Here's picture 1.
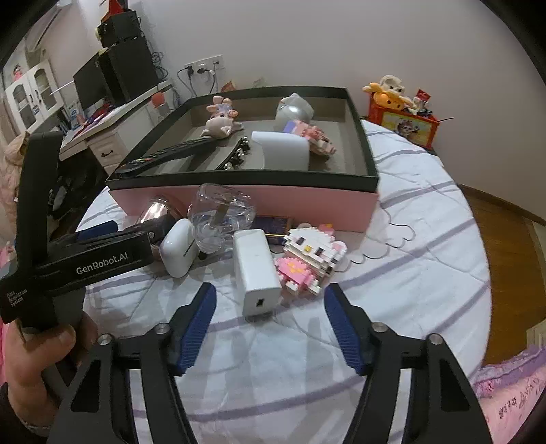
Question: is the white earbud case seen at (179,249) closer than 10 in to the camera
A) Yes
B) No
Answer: A) Yes

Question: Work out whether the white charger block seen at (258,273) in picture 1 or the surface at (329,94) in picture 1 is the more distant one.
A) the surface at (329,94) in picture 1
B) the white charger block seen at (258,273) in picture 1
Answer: A) the surface at (329,94) in picture 1

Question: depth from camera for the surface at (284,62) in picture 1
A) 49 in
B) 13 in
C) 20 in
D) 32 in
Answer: D) 32 in

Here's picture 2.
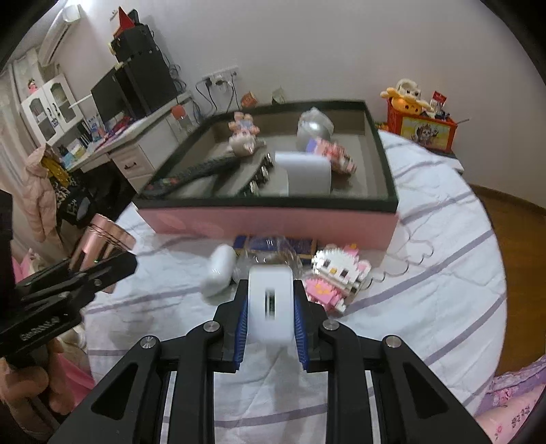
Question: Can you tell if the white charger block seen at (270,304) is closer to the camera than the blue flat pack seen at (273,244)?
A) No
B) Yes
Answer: B) Yes

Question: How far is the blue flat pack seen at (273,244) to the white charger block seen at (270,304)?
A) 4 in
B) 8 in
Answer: A) 4 in

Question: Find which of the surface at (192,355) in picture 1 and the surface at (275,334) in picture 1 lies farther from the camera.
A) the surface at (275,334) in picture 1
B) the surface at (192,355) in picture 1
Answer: A) the surface at (275,334) in picture 1

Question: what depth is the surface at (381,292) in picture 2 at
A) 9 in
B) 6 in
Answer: B) 6 in

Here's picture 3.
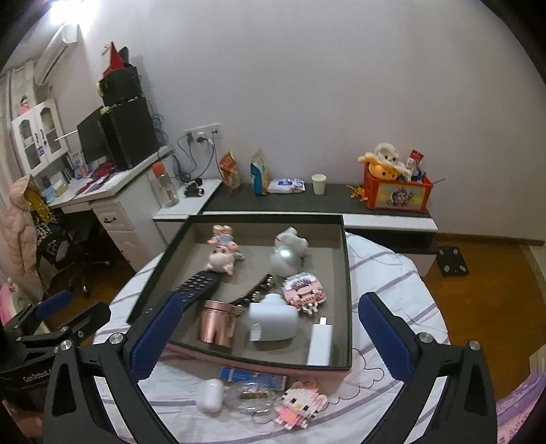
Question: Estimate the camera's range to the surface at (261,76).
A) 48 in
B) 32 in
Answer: B) 32 in

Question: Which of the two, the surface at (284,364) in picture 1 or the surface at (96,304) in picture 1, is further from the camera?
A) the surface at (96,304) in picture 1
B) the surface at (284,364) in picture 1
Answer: A) the surface at (96,304) in picture 1

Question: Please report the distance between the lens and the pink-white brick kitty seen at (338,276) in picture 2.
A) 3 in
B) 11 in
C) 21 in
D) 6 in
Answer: D) 6 in

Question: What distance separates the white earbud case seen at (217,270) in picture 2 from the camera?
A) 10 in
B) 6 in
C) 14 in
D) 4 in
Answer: B) 6 in

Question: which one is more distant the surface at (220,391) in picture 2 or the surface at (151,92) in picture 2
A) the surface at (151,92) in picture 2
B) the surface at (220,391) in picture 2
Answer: A) the surface at (151,92) in picture 2

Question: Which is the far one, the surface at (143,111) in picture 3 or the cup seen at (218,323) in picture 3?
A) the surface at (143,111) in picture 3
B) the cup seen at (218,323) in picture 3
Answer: A) the surface at (143,111) in picture 3

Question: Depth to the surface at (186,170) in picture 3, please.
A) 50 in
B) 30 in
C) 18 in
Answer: A) 50 in

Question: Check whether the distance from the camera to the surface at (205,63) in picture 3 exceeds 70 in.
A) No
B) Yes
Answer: A) No

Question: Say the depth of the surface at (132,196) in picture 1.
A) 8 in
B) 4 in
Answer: A) 8 in

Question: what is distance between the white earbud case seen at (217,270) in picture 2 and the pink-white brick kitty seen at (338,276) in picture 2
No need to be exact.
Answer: 4 in.

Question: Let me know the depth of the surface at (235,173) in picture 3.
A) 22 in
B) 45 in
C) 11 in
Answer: B) 45 in

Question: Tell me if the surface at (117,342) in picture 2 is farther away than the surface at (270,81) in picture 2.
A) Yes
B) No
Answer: B) No

